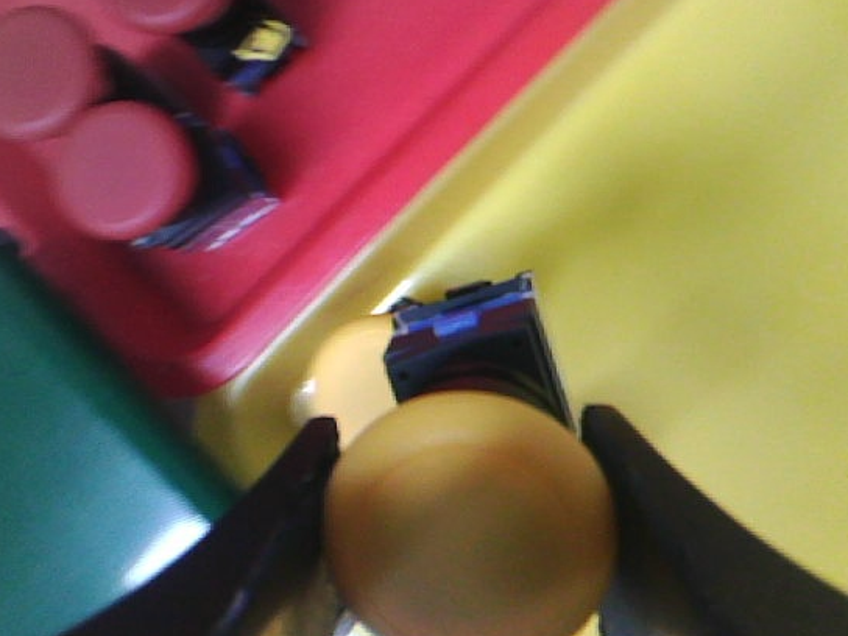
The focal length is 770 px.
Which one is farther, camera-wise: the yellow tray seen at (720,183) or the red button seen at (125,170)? yellow tray
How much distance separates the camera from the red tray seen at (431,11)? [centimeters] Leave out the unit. 28.6
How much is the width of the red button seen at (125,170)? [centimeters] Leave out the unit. 3.6
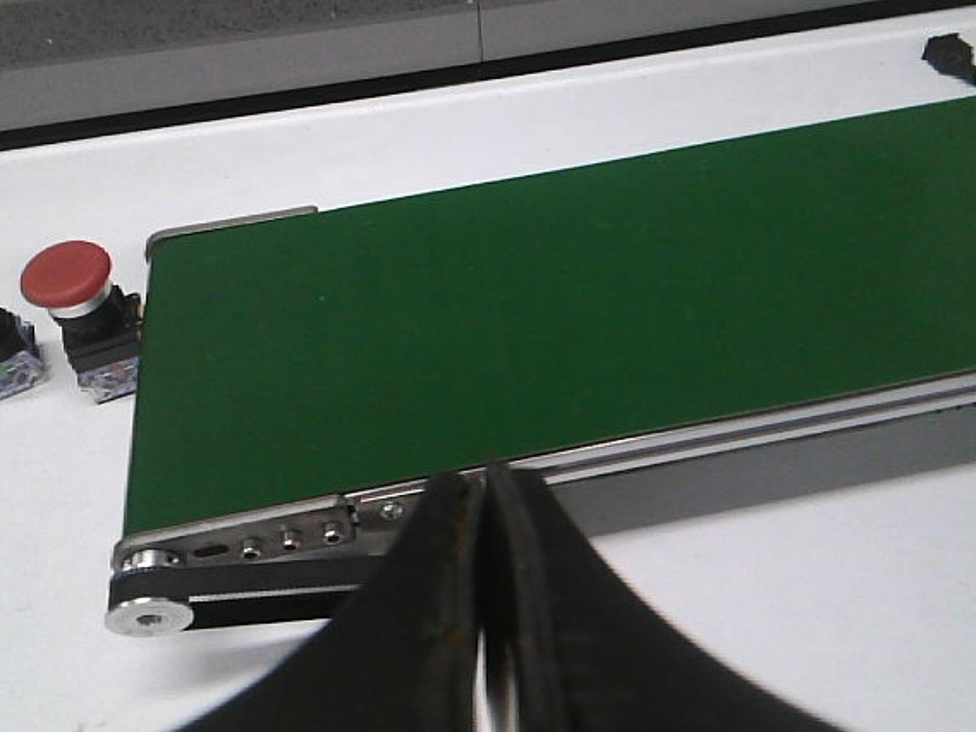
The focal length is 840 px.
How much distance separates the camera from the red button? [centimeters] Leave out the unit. 36.9
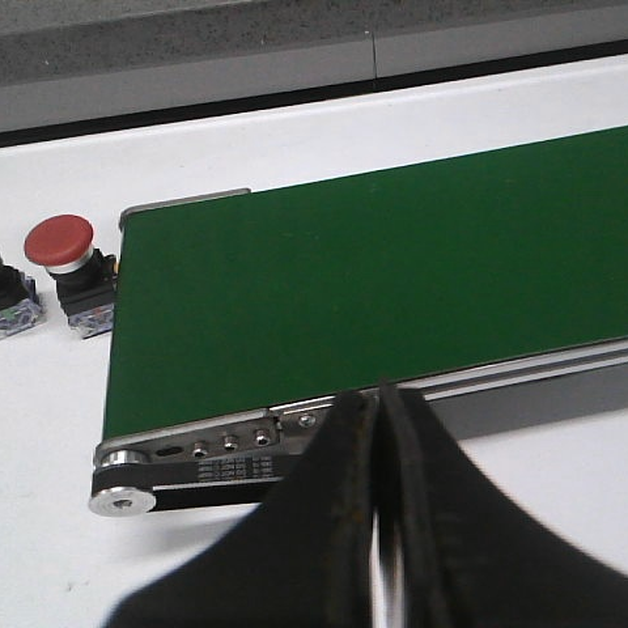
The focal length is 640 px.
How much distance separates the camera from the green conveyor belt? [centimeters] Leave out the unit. 33.8
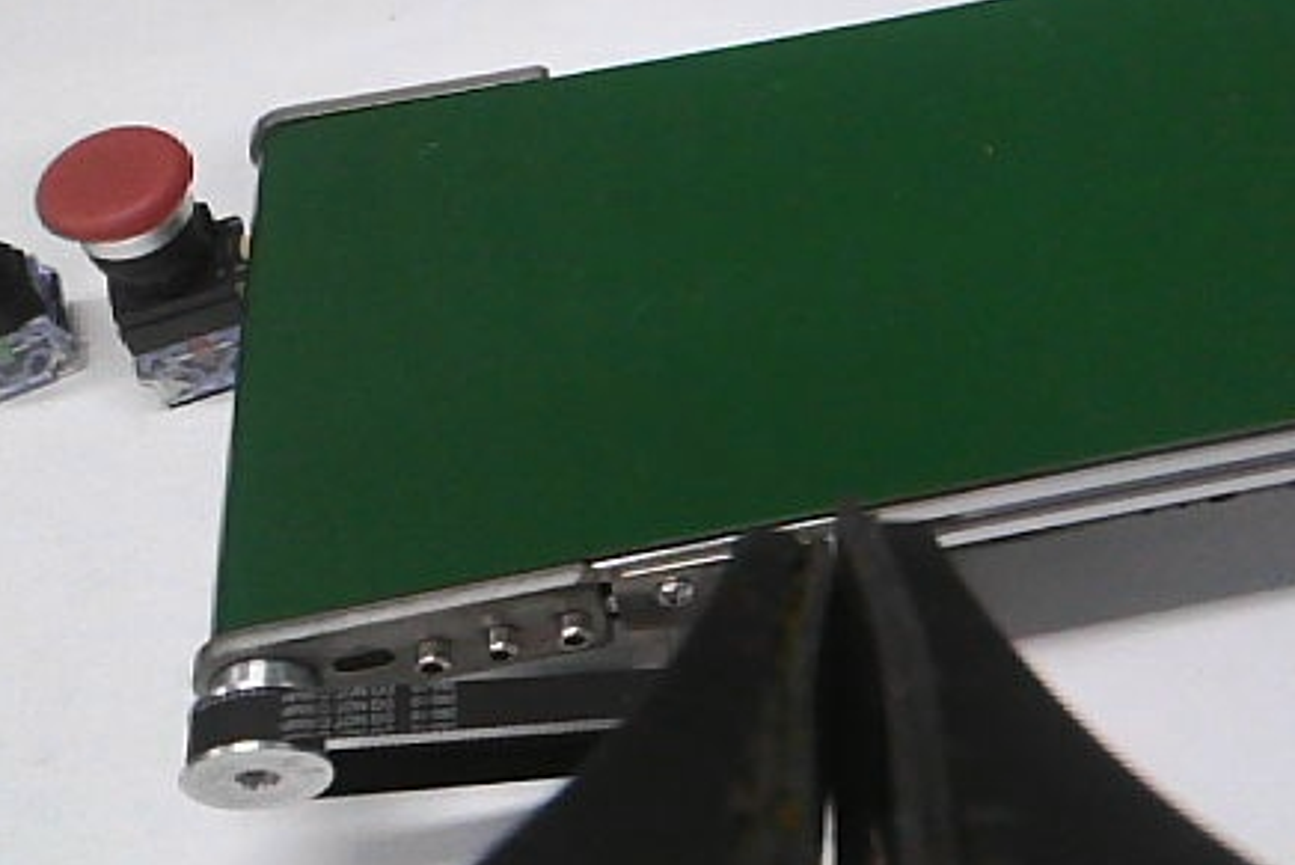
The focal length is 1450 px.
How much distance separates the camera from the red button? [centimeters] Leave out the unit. 37.1
